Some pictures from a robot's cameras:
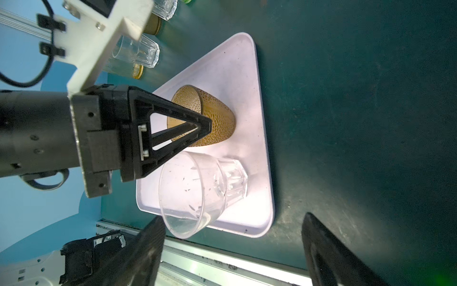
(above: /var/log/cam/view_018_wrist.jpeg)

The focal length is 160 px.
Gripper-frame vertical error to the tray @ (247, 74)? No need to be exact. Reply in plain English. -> Target offset 50 millimeters up.
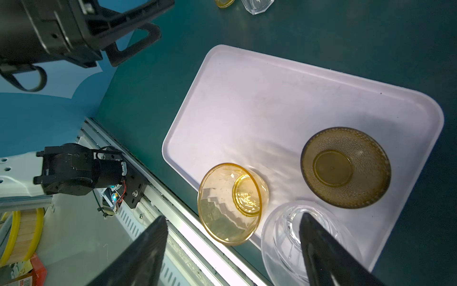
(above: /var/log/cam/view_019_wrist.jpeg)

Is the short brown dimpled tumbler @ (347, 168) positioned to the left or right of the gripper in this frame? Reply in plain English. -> I'm going with right.
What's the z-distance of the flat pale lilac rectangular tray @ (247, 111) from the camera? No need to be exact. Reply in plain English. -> It's about 304 millimeters away.
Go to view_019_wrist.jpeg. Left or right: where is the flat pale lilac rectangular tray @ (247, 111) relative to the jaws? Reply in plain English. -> For the flat pale lilac rectangular tray @ (247, 111), it's right.
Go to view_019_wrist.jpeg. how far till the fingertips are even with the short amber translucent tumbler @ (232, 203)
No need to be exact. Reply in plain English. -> I'd say 125 millimeters.
